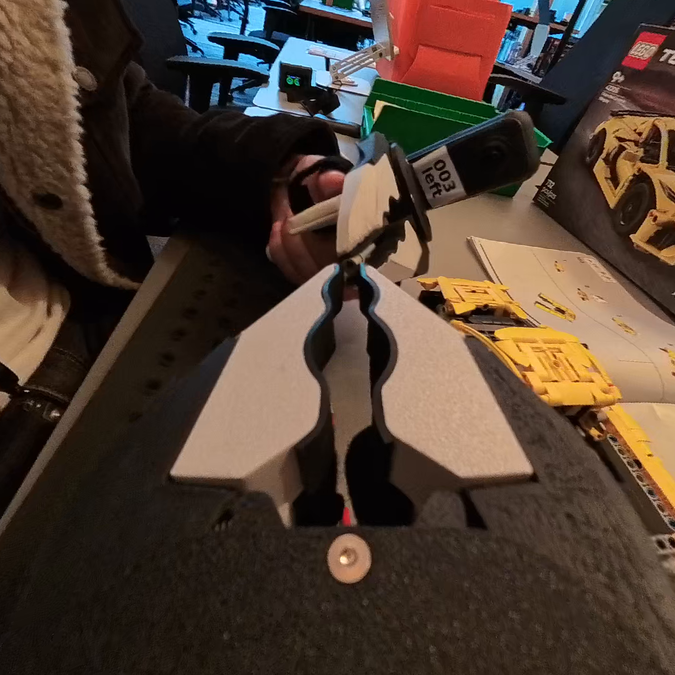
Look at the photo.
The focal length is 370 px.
[request] At what distance from the camera does the surface at 276,485 appear?
A. 14 cm
B. 60 cm
C. 30 cm
D. 7 cm
[reply] D
[request] At what distance from the camera does the open instruction booklet at 604,323 appear?
A. 37 cm
B. 57 cm
[reply] A
[request] At what distance from the camera does the yellow lego chassis at 551,366 appear?
A. 14 cm
B. 23 cm
[reply] B
[request] At what distance from the camera does the surface at 519,152 appear?
A. 11 cm
B. 22 cm
C. 6 cm
[reply] B
